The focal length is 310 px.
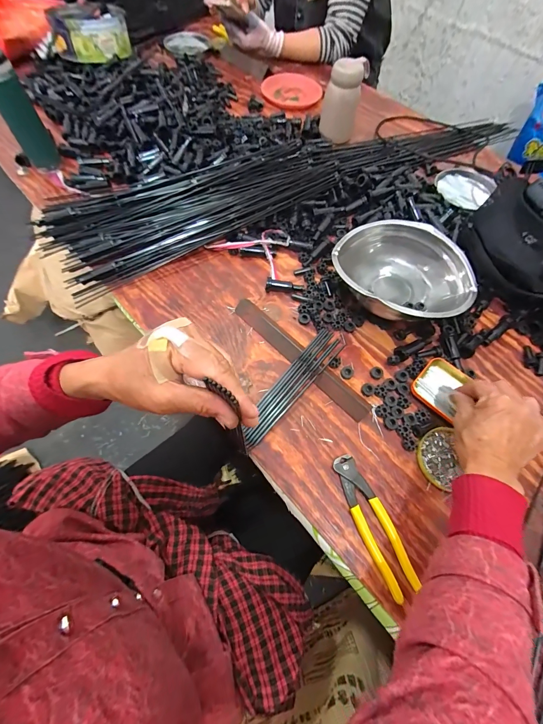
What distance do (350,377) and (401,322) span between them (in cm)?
14.2

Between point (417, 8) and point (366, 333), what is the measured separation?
79.01 inches

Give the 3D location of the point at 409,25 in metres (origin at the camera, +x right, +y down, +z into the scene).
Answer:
(0.699, -1.706, 1.584)

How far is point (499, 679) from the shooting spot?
214 mm

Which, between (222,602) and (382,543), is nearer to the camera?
(382,543)

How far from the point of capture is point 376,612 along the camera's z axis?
0.376m

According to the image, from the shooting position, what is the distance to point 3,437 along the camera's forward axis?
1.022 feet

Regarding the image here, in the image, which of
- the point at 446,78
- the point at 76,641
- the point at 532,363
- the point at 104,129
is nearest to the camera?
the point at 76,641

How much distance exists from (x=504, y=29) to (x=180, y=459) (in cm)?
207.8

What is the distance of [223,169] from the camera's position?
623 mm

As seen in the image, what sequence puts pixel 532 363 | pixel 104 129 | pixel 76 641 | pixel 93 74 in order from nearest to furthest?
1. pixel 76 641
2. pixel 532 363
3. pixel 104 129
4. pixel 93 74

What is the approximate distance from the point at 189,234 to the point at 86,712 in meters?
0.581

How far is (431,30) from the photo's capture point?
1.498m

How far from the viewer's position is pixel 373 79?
125.8cm

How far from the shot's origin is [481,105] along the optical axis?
1492 mm

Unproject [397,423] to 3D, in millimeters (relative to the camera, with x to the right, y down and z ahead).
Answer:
(179, 88, 445)

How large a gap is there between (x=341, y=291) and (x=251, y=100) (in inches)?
27.10

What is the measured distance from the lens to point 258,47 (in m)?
0.959

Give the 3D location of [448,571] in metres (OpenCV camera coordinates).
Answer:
(0.158, 0.188, 0.279)

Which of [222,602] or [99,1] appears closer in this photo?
[222,602]

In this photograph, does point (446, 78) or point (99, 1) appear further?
point (446, 78)

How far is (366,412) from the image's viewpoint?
0.458 metres

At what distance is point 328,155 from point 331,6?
27.04 inches
